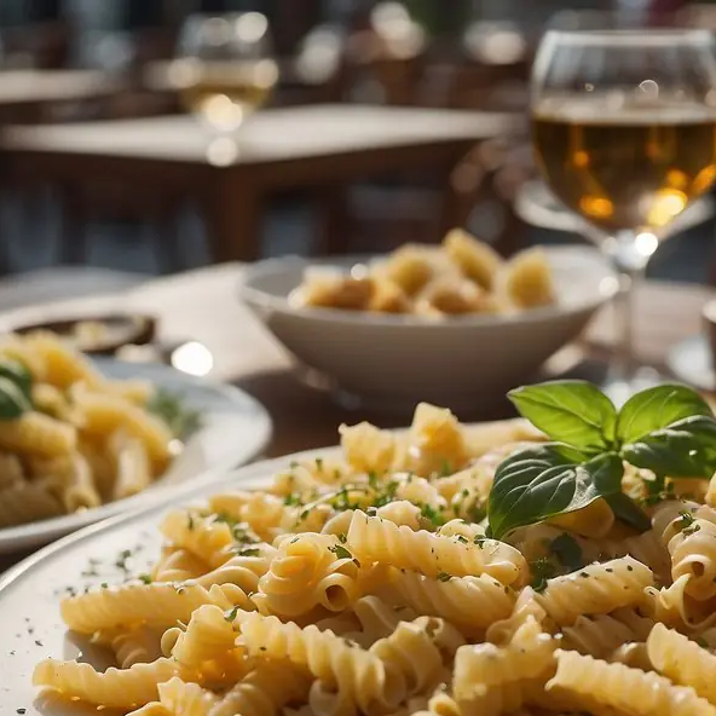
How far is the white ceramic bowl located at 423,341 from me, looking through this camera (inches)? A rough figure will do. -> Somewhere near 34 in.
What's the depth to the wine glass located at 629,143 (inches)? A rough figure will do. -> I'd estimate 34 in.
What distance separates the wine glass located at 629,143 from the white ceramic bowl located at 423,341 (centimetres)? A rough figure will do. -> Around 11 cm.
